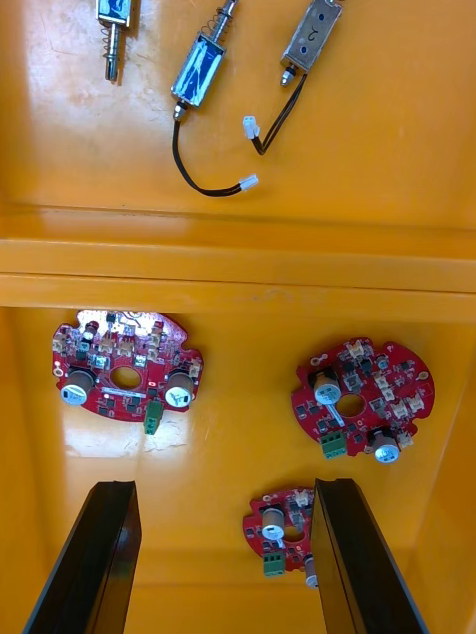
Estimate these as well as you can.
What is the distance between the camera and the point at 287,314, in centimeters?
17.7 cm
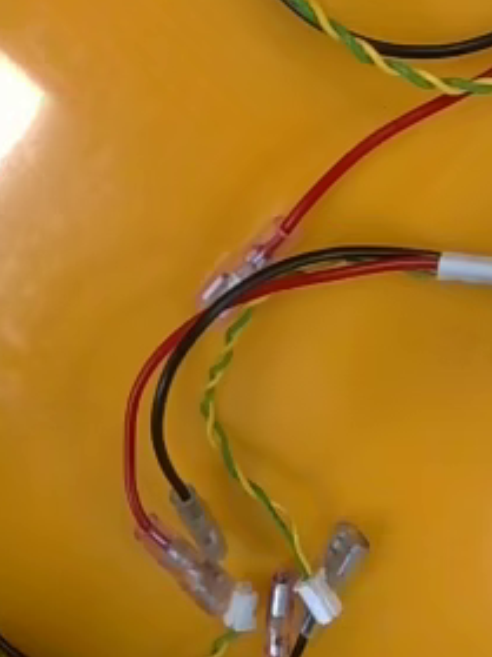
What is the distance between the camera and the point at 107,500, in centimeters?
18.0 cm
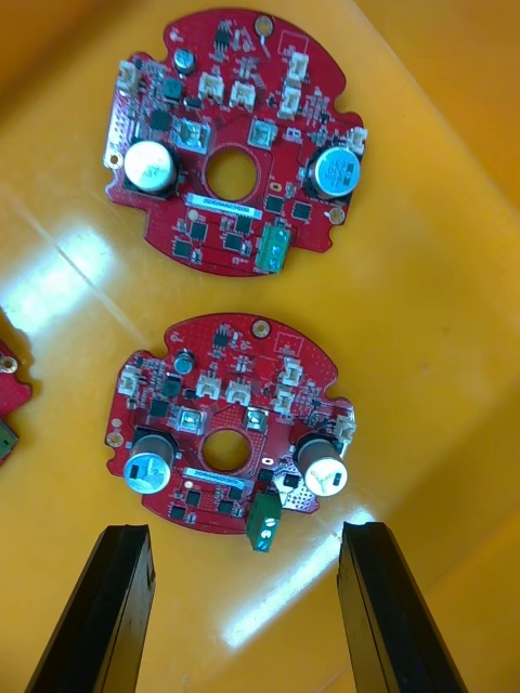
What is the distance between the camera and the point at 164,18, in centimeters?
15.5 cm
